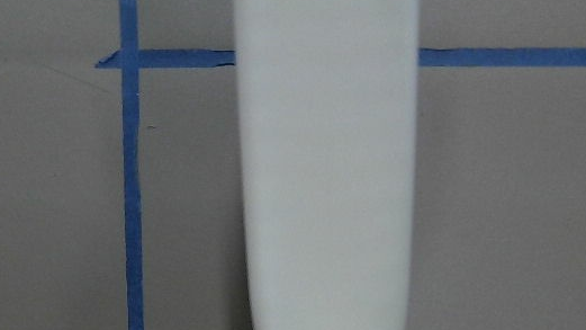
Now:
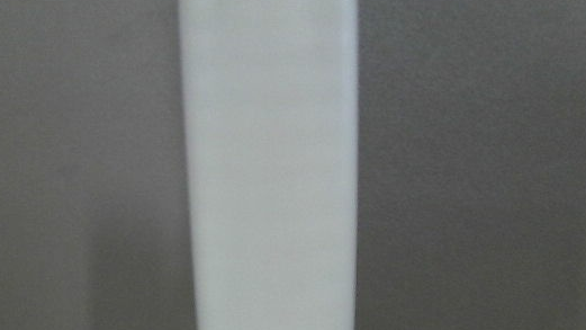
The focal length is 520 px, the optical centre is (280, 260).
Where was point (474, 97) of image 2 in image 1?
[558, 283]
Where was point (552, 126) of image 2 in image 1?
out of view
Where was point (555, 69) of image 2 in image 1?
out of view
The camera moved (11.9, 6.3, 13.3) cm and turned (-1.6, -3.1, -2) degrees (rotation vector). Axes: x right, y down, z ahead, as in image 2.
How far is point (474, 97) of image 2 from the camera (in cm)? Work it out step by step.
In image 1: (558, 283)
Lens distortion: small
Without the rotation = (558, 283) rotated by (1.6, 3.1, 2) degrees = (594, 279)
Disparity in y = 279 − 97 = 182 px
Pixels from centre = 279 − 260 = 19 px
Depth = (focal length × move down − pixels from centre × move ahead) ÷ disparity = (520 × 6.3 − 19 × 13.3) ÷ 182 = (3276 − 252.7) ÷ 182 = 3023.3 ÷ 182 = 16.6 cm
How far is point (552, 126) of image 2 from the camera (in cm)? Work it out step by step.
In image 1: out of view, so can't triangulate
Depth by eye ≈ 16.5 cm
